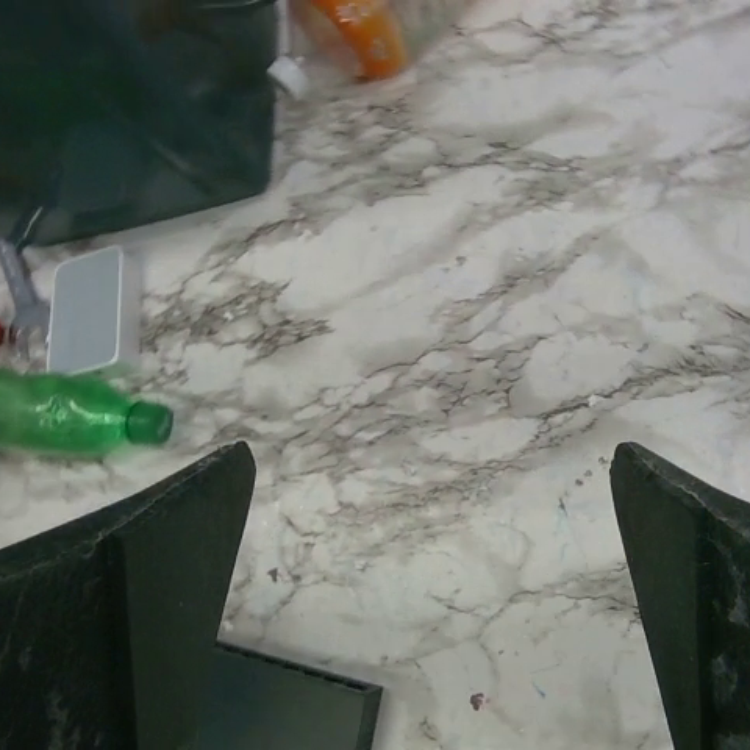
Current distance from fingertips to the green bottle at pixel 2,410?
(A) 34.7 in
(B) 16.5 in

(B)

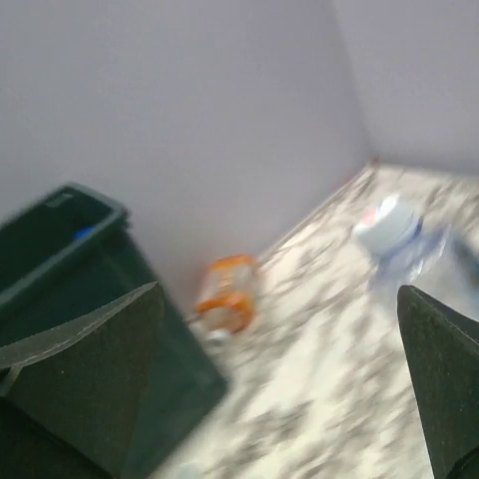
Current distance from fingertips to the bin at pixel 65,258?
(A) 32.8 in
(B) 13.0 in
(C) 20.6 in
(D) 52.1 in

(B)

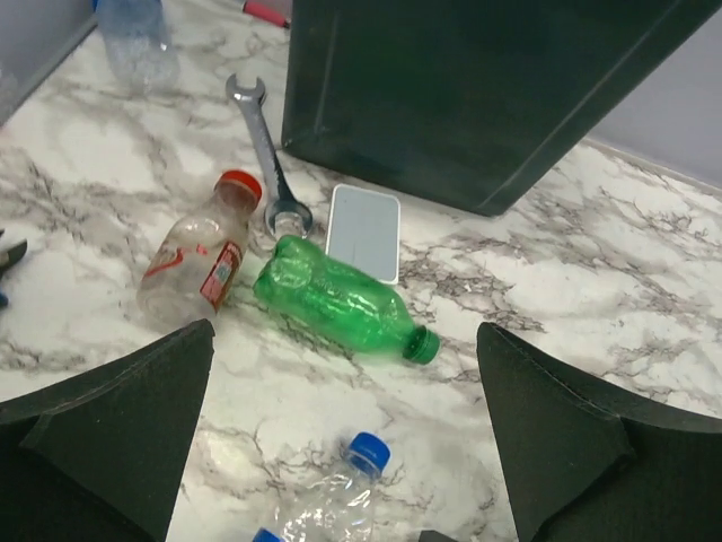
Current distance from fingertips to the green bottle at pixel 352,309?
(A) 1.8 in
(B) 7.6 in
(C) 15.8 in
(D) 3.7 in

(B)

